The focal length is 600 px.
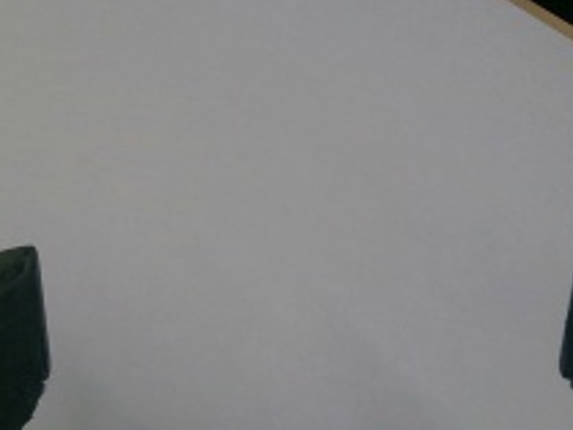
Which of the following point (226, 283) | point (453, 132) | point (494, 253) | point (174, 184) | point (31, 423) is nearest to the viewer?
point (31, 423)

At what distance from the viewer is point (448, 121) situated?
0.944 ft

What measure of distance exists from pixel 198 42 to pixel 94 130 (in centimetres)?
8.5

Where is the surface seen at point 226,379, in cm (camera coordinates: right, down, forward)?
(-1.6, 4.3, 15.4)

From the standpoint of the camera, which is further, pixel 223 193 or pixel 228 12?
pixel 228 12

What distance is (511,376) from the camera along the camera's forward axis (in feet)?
0.607

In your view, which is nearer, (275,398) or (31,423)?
(31,423)

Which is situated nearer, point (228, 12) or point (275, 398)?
point (275, 398)

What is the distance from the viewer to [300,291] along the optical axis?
0.601ft

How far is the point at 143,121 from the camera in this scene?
0.722 ft

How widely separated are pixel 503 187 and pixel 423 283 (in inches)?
3.22

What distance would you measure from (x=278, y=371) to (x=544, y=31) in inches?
13.80

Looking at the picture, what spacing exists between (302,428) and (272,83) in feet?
0.529

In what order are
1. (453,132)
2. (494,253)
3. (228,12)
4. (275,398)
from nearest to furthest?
(275,398) → (494,253) → (453,132) → (228,12)

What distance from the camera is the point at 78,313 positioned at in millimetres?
155

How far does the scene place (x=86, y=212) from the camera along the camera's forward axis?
180 mm

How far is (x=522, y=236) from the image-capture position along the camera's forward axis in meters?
0.239

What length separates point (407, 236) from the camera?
8.55 inches

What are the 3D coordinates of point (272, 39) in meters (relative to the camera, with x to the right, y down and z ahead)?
(-0.007, -0.086, 0.295)

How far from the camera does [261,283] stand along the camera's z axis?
0.594 ft

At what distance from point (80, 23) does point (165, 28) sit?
3.8 centimetres

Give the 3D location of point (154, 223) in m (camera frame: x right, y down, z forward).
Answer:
(-0.041, 0.003, 0.185)
